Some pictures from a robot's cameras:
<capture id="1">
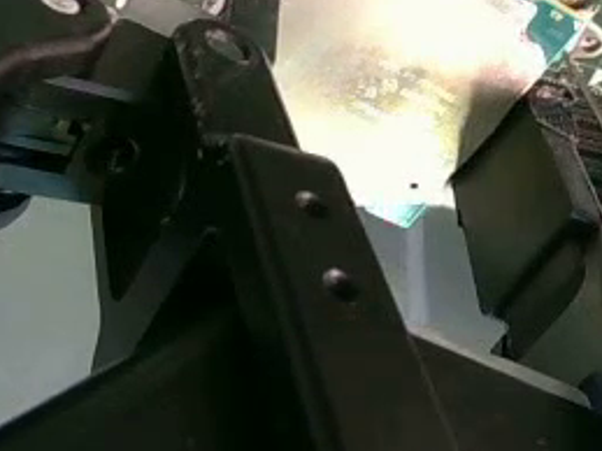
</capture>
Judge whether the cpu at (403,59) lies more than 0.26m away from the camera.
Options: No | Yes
No
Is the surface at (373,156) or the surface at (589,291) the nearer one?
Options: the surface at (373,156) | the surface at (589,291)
the surface at (589,291)
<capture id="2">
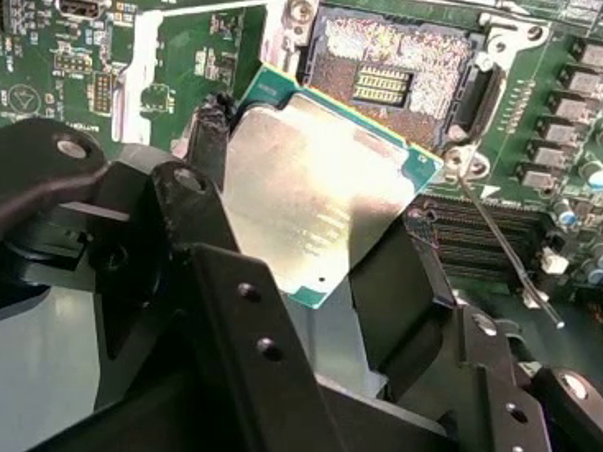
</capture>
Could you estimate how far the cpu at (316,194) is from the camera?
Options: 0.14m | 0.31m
0.14m
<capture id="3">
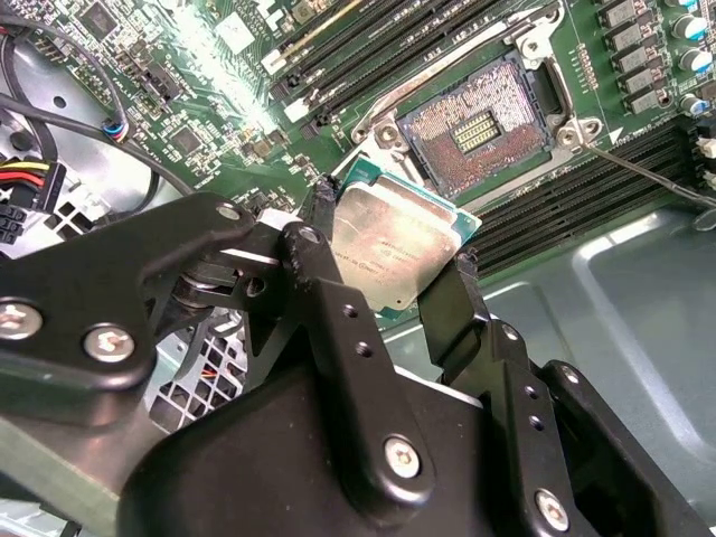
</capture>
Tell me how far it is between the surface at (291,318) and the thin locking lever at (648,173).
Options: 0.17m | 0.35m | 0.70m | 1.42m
0.17m
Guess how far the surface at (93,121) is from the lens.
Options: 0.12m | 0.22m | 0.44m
0.22m
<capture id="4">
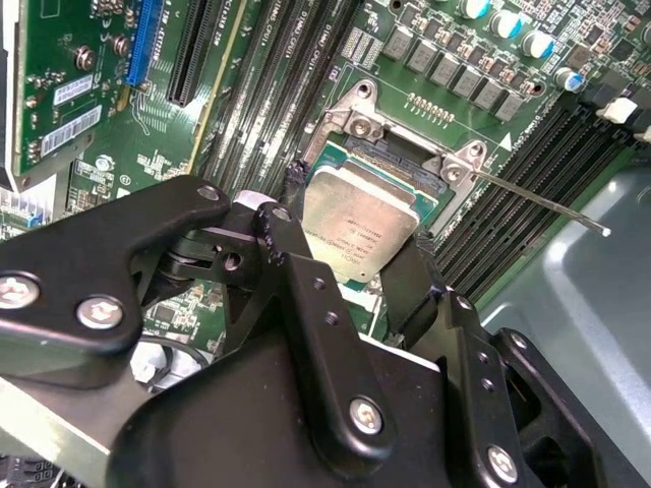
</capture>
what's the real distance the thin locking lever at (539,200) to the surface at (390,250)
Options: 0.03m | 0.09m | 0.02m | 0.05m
0.05m
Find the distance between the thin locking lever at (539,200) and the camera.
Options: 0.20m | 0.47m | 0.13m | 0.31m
0.13m
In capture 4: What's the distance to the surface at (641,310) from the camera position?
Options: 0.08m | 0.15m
0.15m
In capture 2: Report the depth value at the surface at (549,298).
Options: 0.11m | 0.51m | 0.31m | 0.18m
0.31m
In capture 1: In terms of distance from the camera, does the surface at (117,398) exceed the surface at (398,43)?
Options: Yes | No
No
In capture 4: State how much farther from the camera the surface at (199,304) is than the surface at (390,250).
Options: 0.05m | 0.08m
0.08m
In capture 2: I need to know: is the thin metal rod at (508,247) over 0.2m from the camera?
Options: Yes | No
Yes
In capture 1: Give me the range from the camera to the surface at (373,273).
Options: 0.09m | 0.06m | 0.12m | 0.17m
0.09m
